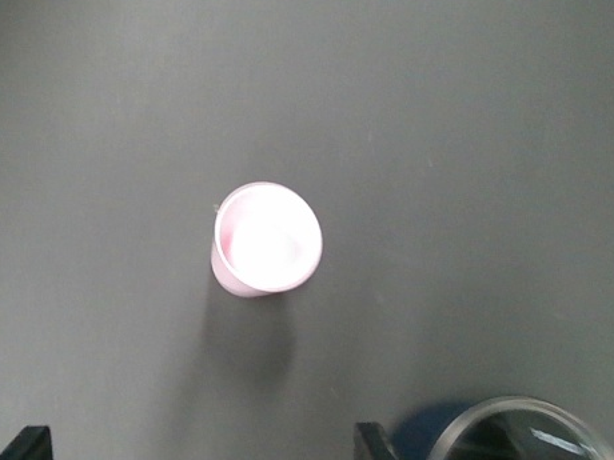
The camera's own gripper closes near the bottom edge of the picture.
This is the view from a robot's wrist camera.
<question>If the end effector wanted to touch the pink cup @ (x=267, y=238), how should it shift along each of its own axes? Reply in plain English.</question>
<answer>3.4 centimeters right, 6.0 centimeters up and 26.3 centimeters forward to get there.</answer>
